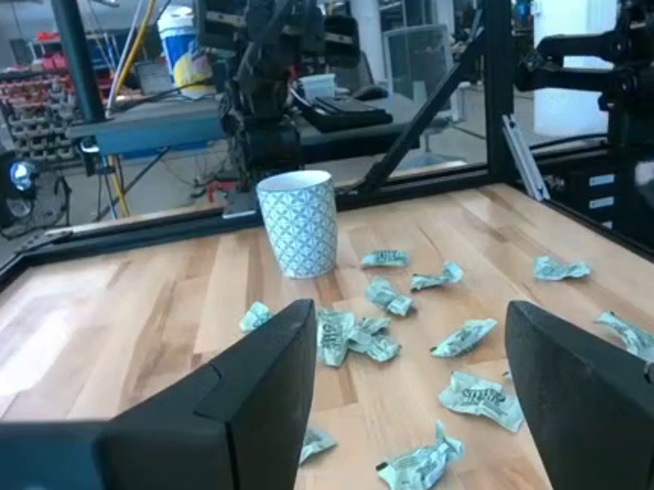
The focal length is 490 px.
Estimate the cup seen at 297,203's real width, not how big it looks in the image.

7.3 cm

Compute the real length of the cup seen at 297,203.

11.9 cm

